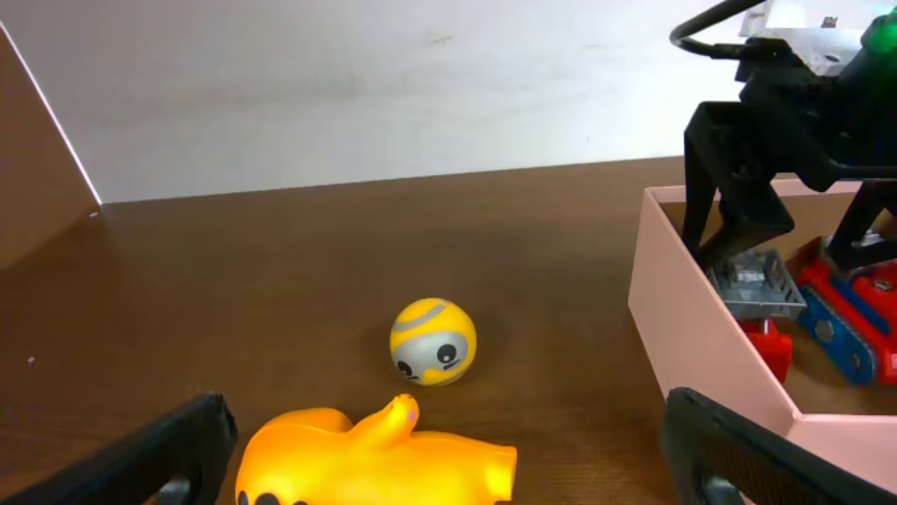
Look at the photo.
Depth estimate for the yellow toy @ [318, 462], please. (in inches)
8.4 inches
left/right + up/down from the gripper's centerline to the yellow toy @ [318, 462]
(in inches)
2.4 inches to the left / 4.3 inches down
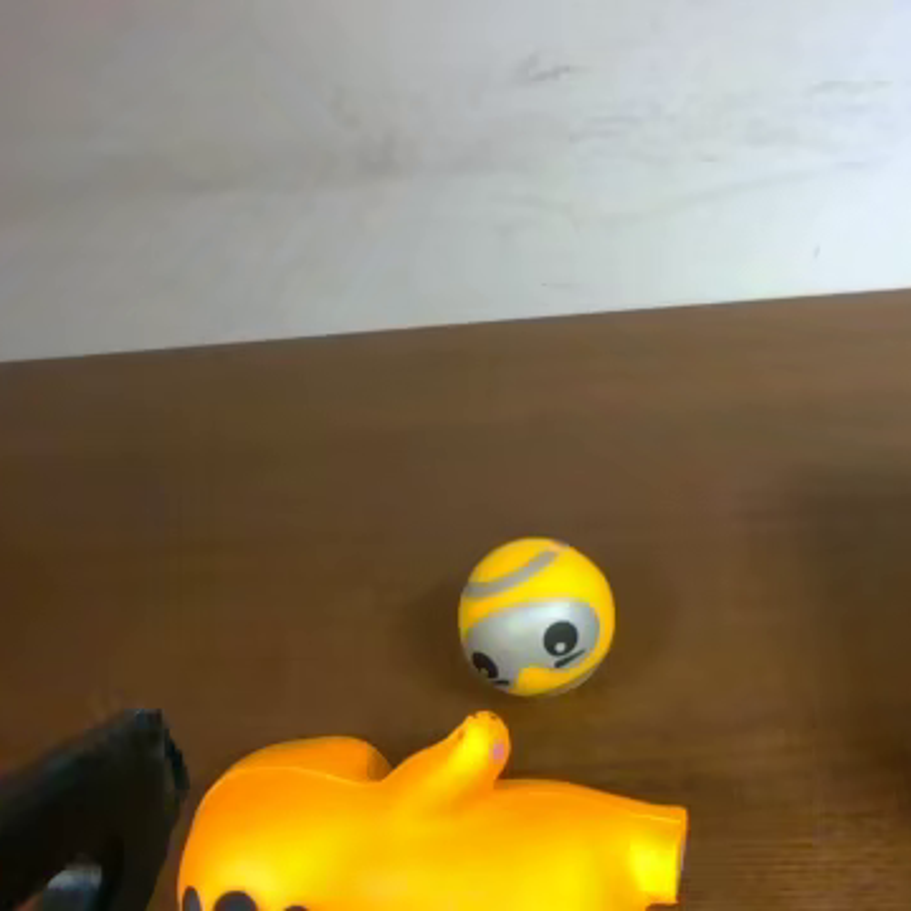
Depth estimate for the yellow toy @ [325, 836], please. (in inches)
8.4 inches
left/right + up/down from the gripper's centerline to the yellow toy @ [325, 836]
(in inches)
2.5 inches to the left / 4.3 inches down
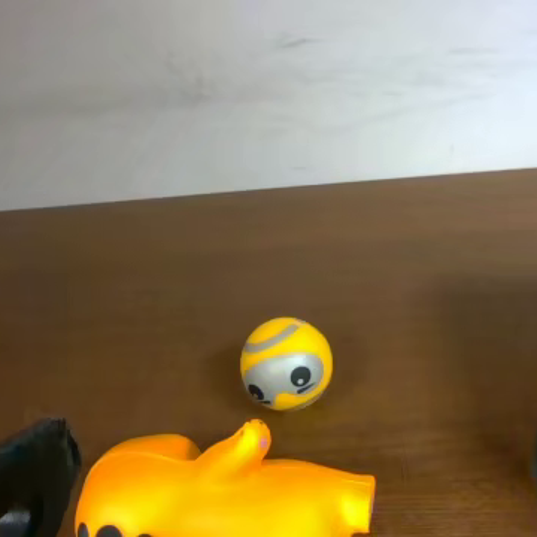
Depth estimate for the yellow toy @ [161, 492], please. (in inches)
8.4 inches
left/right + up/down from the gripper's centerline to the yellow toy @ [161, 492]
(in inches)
2.5 inches to the left / 4.3 inches down
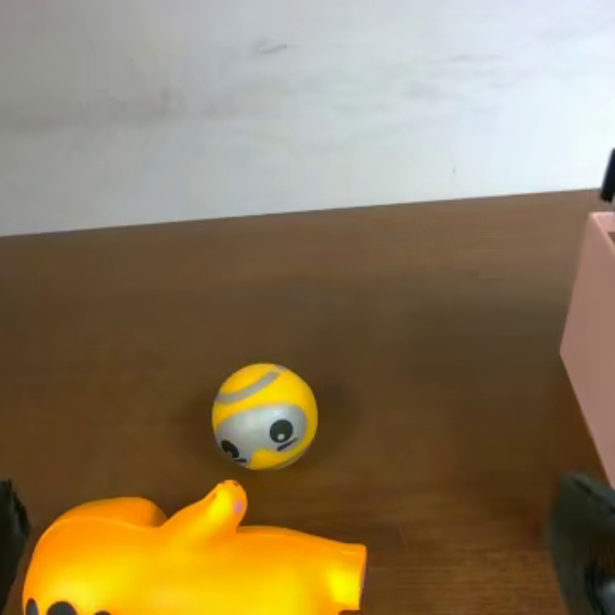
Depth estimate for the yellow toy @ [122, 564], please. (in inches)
8.4 inches
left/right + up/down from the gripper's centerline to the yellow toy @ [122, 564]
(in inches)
2.5 inches to the left / 4.3 inches down
